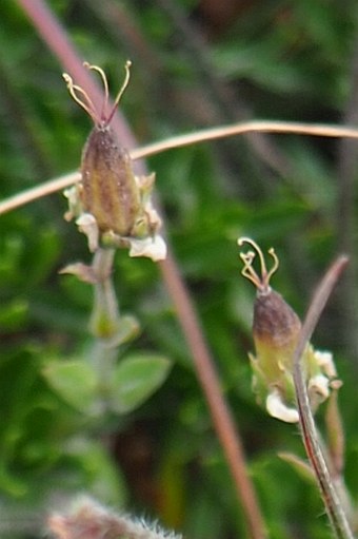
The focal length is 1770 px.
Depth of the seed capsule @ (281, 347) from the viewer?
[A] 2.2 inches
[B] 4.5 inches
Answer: B
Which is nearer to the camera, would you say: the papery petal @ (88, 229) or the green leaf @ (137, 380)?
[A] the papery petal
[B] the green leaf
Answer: A
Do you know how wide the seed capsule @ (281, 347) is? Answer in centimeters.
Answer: 0.5 centimeters.
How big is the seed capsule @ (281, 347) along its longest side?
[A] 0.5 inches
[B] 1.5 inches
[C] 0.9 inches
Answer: A
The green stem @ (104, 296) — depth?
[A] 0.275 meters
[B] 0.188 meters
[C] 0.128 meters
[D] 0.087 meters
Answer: C
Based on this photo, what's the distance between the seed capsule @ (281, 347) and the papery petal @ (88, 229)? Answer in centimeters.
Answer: 1.5 centimeters.
